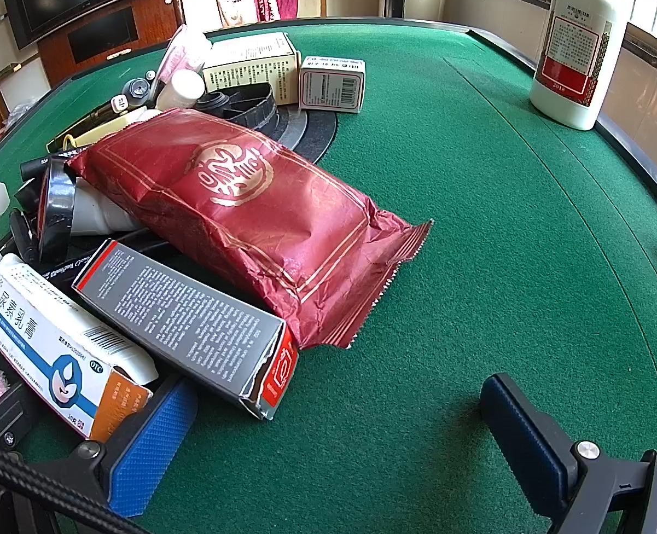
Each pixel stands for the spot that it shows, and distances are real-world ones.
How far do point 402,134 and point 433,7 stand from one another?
1794 mm

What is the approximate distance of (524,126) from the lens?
0.23 m

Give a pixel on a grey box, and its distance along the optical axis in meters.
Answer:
(190, 323), 0.099 meters

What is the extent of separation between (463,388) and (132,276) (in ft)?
0.42

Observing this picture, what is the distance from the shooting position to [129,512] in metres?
0.06

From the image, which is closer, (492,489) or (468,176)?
(492,489)

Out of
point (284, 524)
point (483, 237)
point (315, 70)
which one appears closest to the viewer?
point (284, 524)

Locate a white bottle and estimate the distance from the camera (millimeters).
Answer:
[573,44], 186 millimeters

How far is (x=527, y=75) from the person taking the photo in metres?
0.33

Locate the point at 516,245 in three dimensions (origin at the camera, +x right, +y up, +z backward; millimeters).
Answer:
(93, 11, -150)

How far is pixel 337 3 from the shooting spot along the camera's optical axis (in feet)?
4.99

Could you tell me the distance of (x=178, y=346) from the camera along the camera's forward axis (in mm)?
95

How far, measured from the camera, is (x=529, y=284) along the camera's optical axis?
5.33 inches

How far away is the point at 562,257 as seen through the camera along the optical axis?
0.14m

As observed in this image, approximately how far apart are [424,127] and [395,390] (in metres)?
0.19

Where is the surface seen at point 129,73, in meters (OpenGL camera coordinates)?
(-0.309, 0.303, -0.393)

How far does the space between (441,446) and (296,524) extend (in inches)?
2.15

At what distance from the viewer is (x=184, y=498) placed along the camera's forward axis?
0.09 meters

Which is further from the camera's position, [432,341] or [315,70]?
[315,70]

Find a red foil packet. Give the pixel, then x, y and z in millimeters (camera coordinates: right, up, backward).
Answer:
(245, 208), at (-32, 22, -124)
